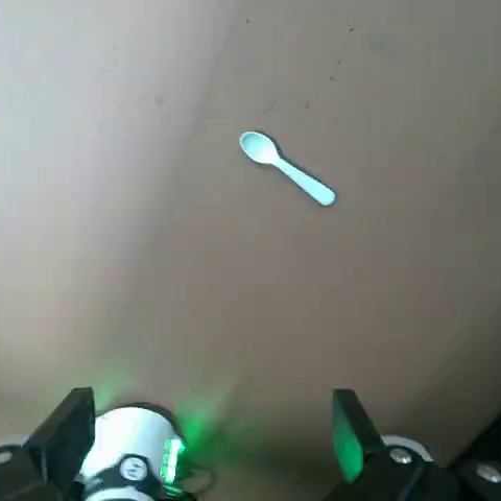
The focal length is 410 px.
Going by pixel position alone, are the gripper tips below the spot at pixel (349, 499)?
No.
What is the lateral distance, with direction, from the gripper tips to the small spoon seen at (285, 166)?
It's 2.7 inches to the right.
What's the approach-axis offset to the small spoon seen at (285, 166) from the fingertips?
Roughly 15.5 inches ahead of the tips.
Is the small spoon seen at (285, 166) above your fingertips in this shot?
Yes.
